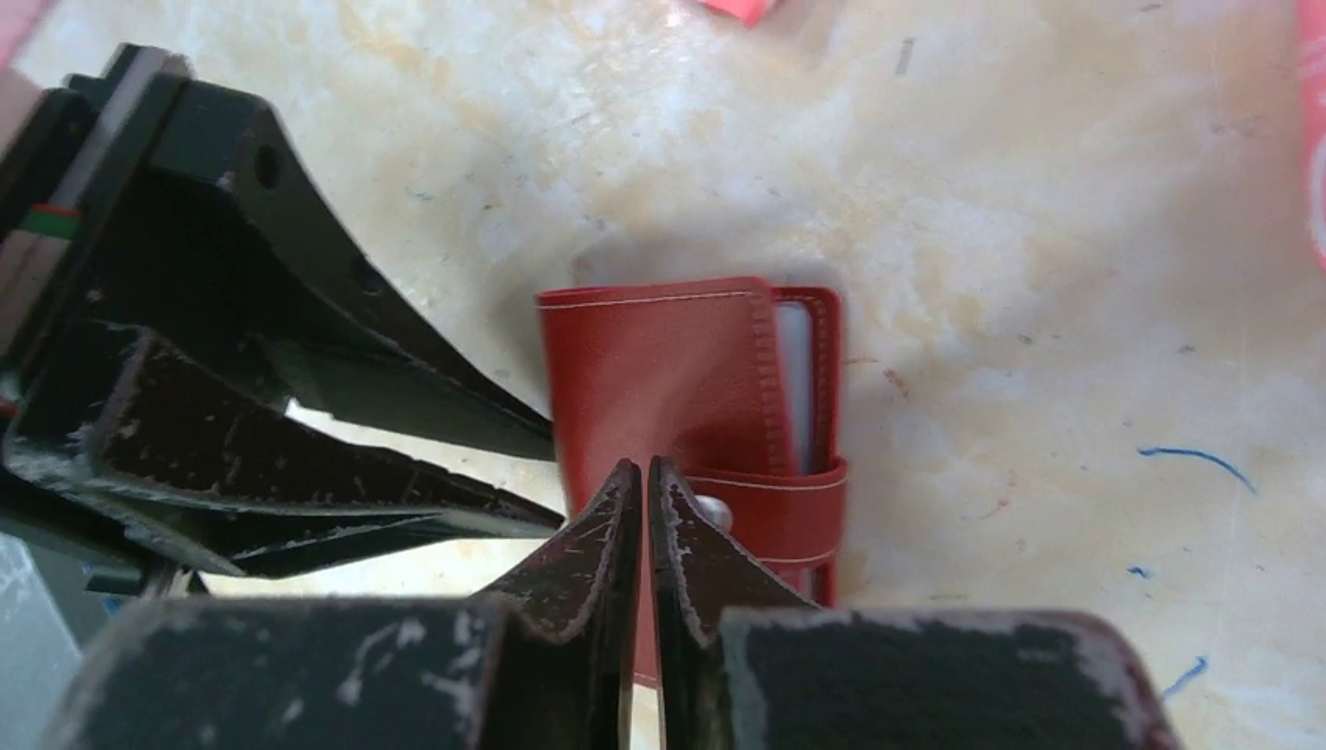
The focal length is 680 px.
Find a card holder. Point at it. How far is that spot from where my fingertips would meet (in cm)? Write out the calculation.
Where the fingertips would meet: at (645, 473), depth: about 14.9 cm
Card holder: at (670, 367), depth: about 15.5 cm
Forward = object depth - fingertip depth = 15.5 - 14.9 = 0.6 cm
Right of the fingertips: about 0.5 cm
Down from the fingertips: about -2.3 cm
Total distance = sqrt(forward^2 + right^2 + down^2) = sqrt(0.6^2 + 0.5^2 + (-2.3)^2) = 2.4 cm
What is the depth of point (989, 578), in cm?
16.1
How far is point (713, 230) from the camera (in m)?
0.173
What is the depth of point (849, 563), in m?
0.175
